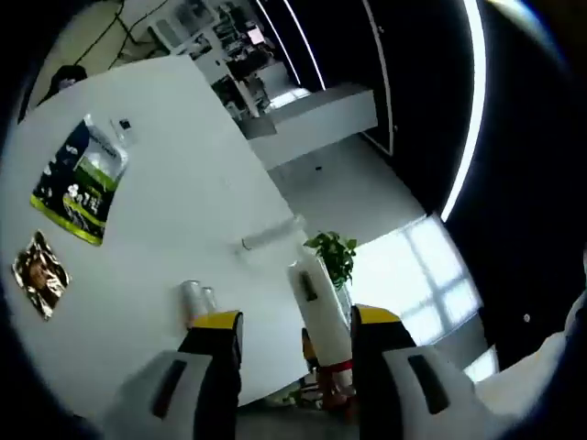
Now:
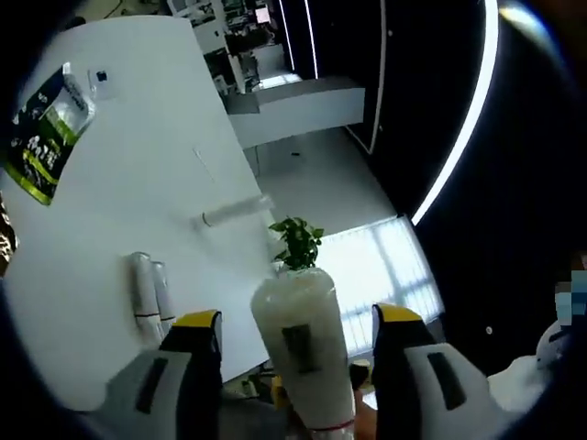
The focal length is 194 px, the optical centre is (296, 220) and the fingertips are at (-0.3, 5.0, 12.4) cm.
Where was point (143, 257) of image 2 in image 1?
[194, 284]
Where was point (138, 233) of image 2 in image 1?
[184, 263]
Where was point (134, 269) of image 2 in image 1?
[186, 296]
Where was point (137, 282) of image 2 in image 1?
[190, 308]
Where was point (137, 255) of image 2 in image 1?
[187, 283]
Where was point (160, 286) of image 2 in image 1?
[211, 309]
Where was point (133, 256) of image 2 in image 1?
[184, 284]
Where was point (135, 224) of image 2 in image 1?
[181, 255]
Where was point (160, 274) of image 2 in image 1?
[209, 298]
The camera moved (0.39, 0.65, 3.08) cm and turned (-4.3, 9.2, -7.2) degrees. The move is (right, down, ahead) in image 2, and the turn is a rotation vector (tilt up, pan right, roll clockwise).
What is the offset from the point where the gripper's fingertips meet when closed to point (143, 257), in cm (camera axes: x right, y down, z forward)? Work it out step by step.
Same point in image 1: (194, 284)
Lens distortion: too large to triangulate
Depth by eye ≈ 18.8 cm
Right of the camera ≈ -19.7 cm
Down from the camera ≈ 4.7 cm
From the fingertips = (right, down, depth) - fingertips = (-19.7, 4.7, 18.8) - (-0.3, 5.0, 12.4) = (-19.4, -0.3, 6.4) cm
Between the fingers? no
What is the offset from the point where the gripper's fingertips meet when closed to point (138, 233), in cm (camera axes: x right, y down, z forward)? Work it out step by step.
Same point in image 1: (184, 263)
Lens distortion: too large to triangulate
Depth by eye ≈ 21.6 cm
Right of the camera ≈ -23.4 cm
Down from the camera ≈ 1.9 cm
From the fingertips = (right, down, depth) - fingertips = (-23.4, 1.9, 21.6) - (-0.3, 5.0, 12.4) = (-23.1, -3.1, 9.2) cm
Between the fingers? no
